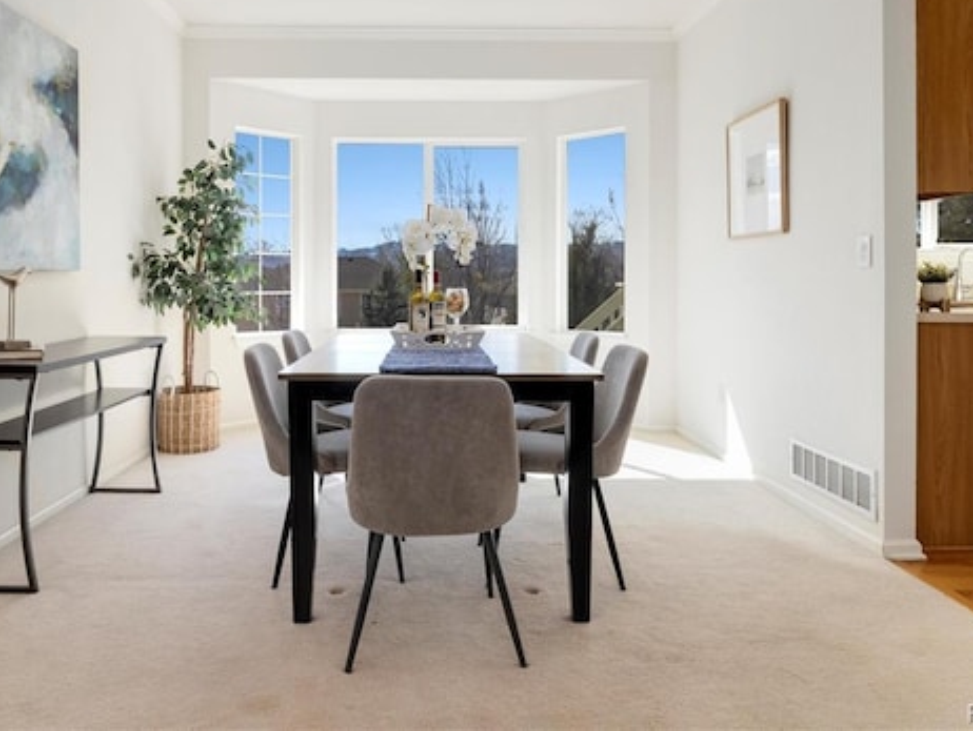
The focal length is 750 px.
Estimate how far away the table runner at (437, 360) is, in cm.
250.2
